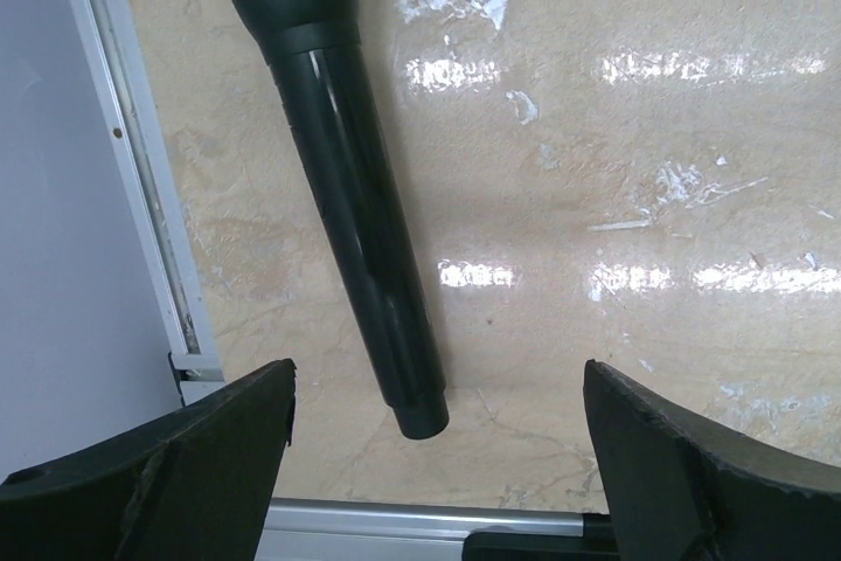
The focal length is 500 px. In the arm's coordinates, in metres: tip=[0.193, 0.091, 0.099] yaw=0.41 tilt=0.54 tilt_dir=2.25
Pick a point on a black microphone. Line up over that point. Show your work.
Black microphone: at (303, 29)
Where the gripper would land: (476, 274)
Gap right in the picture ≈ -0.057 m
Gap up in the picture ≈ 0.098 m
Picture right, in the arm's axes = (cos(yaw), sin(yaw)) = (cos(0.41), sin(0.41)) = (0.917, 0.399)
Picture up, in the arm's axes = (-sin(yaw), cos(yaw)) = (-0.399, 0.917)
Move = gap right × picture right + gap up × picture up = -0.057 × (0.917, 0.399) + 0.098 × (-0.399, 0.917) = (-0.091, 0.067) m
New position = tip + move = (0.193, 0.091) + (-0.091, 0.067) = (0.102, 0.158) m
Distance to move = √((-0.091)² + 0.067²) = 0.113 m
Lined up already (within 0.02 m)? 0.113 ≥ 0.02, so no
